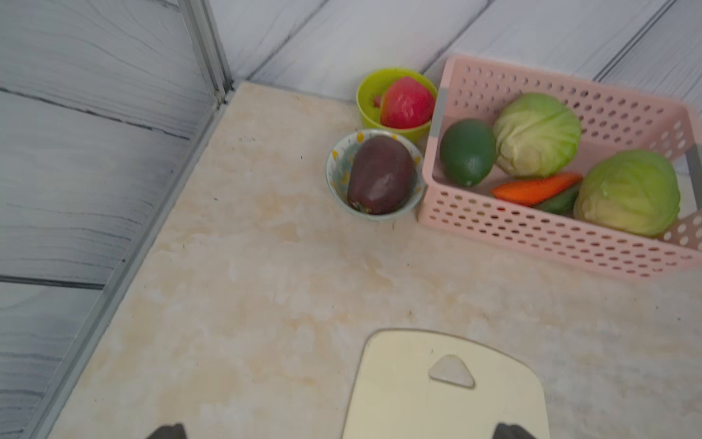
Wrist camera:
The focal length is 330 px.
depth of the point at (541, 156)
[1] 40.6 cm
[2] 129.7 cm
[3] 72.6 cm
[1]

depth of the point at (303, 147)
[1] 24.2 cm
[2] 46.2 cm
[2]

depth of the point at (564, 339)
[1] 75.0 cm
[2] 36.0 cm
[2]

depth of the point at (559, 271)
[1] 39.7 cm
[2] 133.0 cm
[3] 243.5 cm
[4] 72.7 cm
[1]

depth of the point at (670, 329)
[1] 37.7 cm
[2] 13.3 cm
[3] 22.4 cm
[1]

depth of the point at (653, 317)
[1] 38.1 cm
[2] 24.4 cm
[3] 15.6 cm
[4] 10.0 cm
[1]

